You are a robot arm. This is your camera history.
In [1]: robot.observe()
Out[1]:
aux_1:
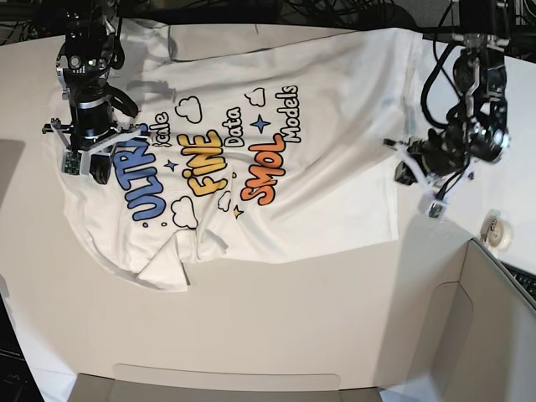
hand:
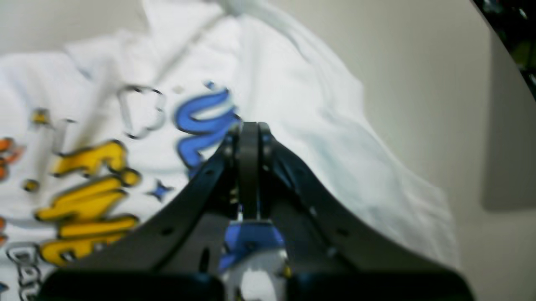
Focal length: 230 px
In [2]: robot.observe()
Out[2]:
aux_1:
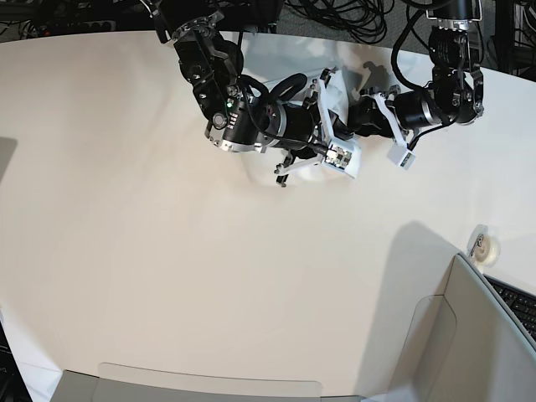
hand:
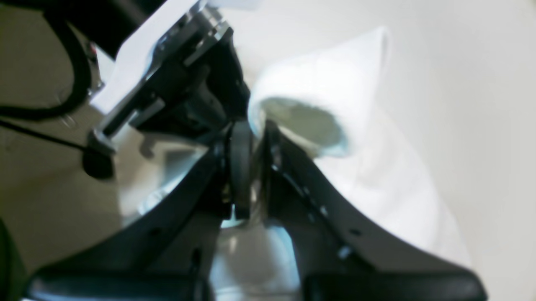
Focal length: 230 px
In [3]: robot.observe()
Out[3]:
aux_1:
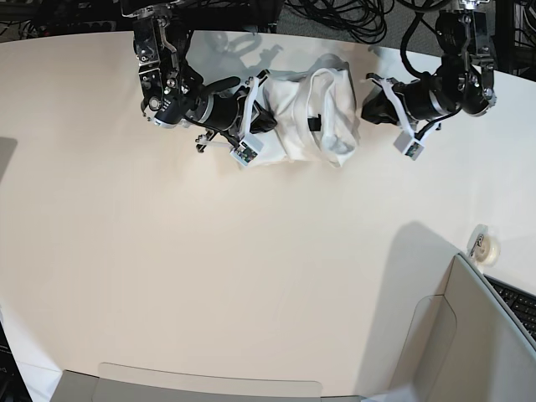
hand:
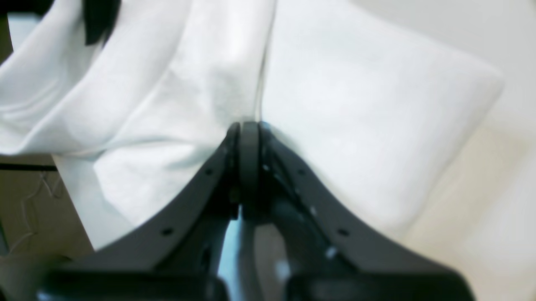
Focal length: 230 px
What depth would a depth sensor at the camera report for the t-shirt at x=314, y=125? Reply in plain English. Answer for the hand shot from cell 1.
The camera is 26 cm from the t-shirt at x=314, y=125.
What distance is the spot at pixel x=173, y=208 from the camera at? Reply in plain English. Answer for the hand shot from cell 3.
Estimated at 7 cm.
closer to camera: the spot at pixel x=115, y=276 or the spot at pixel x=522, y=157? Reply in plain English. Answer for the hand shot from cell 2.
Should be the spot at pixel x=115, y=276.
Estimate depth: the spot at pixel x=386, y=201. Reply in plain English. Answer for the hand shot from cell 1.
Roughly 24 cm from the viewpoint.
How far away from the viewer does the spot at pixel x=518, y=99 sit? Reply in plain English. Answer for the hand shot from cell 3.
Roughly 10 cm.
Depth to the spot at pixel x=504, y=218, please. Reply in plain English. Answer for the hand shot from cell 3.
That's 10 cm.
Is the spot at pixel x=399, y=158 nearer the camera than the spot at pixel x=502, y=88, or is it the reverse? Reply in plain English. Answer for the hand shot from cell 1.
Should be the spot at pixel x=399, y=158.
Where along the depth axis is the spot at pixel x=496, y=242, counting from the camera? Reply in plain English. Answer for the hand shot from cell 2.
The camera is 19 cm from the spot at pixel x=496, y=242.
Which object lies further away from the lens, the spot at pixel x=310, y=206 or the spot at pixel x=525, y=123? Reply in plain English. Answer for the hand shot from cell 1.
The farther one is the spot at pixel x=525, y=123.
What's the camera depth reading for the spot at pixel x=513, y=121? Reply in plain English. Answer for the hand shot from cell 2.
Roughly 20 cm from the viewpoint.
